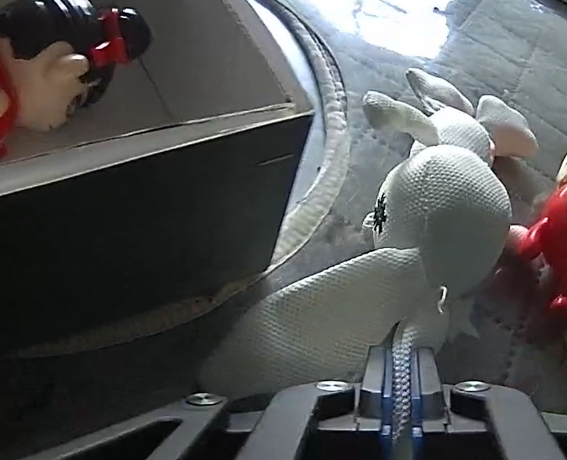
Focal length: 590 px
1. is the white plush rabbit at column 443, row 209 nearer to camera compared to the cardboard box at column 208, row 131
no
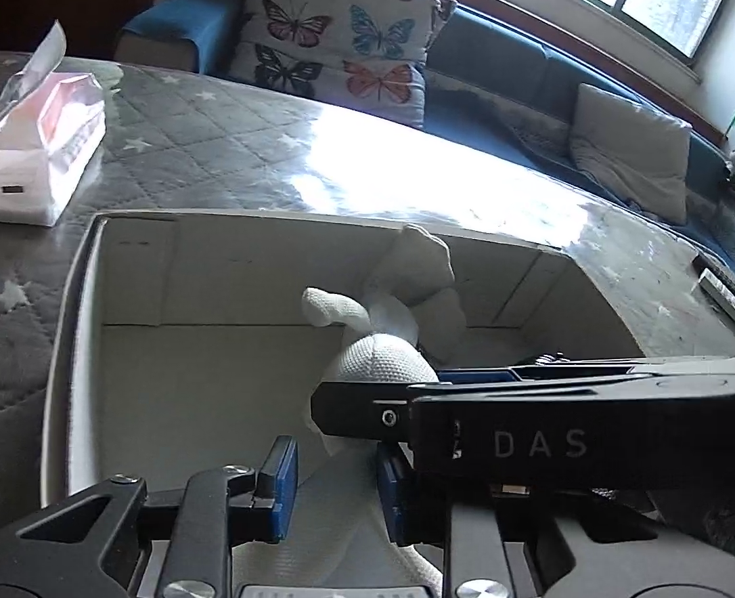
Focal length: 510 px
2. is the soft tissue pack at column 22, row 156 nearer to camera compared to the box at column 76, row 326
no
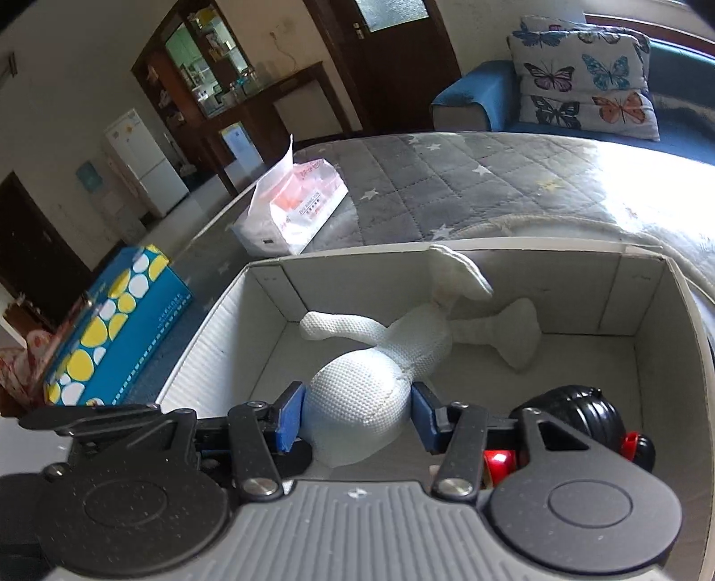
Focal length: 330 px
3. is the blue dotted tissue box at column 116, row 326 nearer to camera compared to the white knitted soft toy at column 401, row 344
no
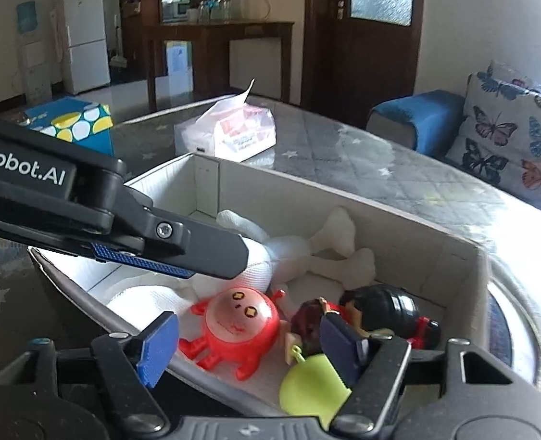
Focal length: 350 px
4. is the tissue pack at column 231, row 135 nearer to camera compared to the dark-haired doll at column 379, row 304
no
